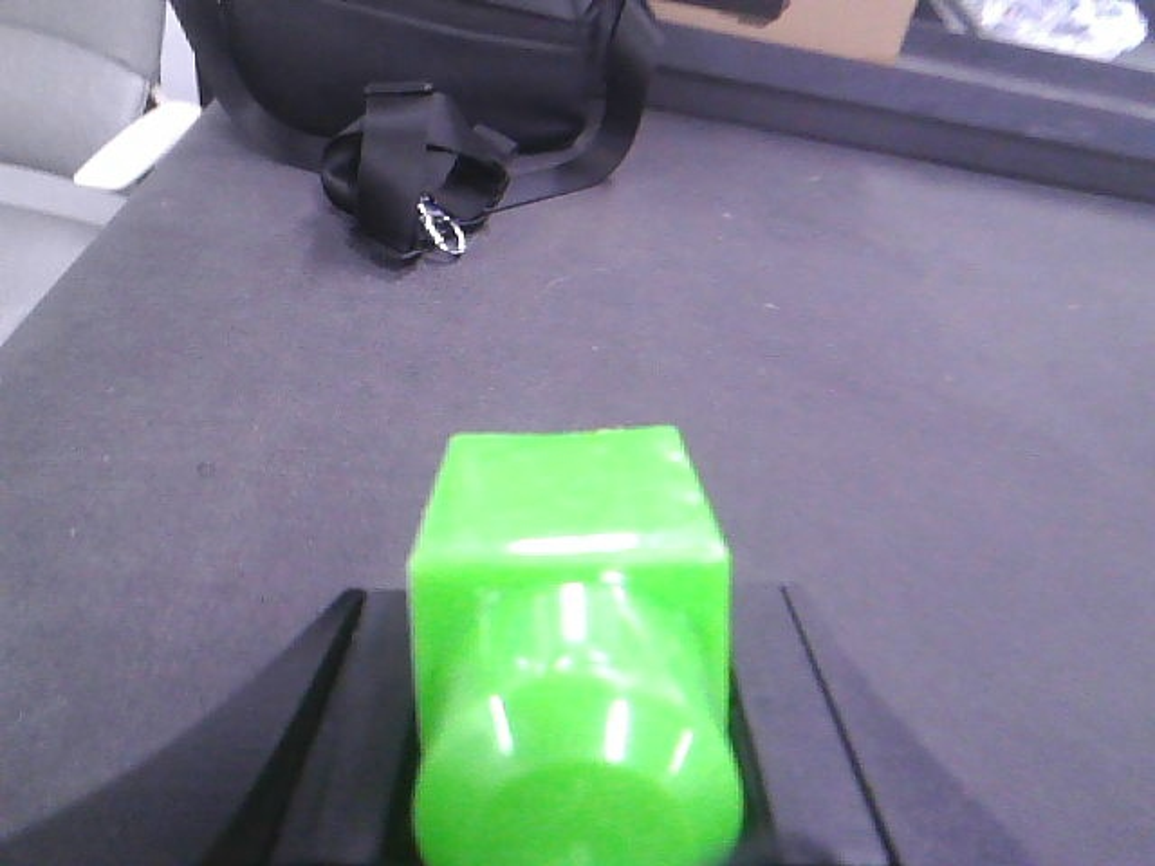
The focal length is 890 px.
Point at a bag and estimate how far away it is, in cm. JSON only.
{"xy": [439, 112], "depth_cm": 55.2}
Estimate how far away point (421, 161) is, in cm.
52.2
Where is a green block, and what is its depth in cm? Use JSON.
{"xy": [571, 558], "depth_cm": 8.3}
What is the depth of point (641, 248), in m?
0.611
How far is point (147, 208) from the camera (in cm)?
56.3
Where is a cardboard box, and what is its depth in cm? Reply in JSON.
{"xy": [840, 31], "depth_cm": 74.2}
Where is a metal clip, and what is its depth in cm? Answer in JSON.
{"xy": [443, 230], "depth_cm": 56.7}
